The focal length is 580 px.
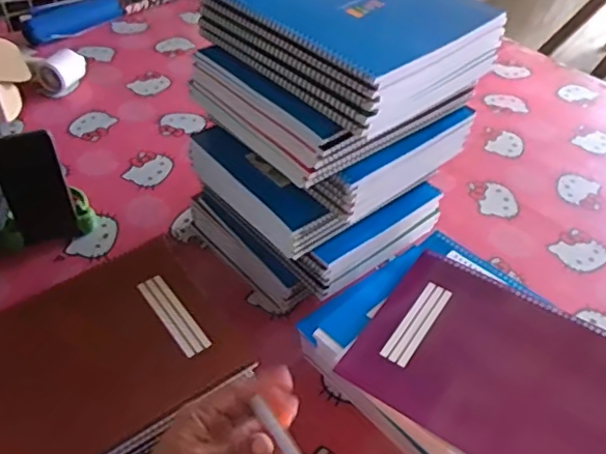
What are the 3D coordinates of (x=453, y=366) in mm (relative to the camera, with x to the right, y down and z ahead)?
(146, 134, 560)

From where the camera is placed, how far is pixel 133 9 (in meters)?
1.304

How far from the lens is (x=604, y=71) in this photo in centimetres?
228.3

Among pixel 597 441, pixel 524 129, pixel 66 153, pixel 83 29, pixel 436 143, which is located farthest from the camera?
pixel 83 29

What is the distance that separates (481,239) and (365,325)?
1.113ft

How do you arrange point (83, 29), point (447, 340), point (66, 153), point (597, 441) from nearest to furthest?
point (597, 441) → point (447, 340) → point (66, 153) → point (83, 29)

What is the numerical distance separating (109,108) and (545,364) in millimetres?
856

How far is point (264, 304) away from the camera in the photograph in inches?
29.63

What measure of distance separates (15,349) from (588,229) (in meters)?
0.781

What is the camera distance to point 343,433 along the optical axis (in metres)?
0.630

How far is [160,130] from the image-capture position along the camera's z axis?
99.3 cm

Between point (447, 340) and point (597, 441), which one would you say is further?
point (447, 340)

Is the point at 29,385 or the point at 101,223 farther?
the point at 101,223

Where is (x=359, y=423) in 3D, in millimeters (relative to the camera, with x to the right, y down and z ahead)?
(62, 216, 641)

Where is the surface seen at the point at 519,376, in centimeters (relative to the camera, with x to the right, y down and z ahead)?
(20.6, 14.3, 55.3)

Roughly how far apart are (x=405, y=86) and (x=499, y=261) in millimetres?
385

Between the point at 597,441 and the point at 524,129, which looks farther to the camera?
the point at 524,129

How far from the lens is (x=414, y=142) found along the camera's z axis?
629 mm

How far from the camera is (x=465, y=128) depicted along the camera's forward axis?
2.210ft

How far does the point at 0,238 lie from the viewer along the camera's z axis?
0.770 m

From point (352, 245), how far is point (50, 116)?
2.119ft

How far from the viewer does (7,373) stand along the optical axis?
57.5 cm

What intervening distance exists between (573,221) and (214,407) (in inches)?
26.61
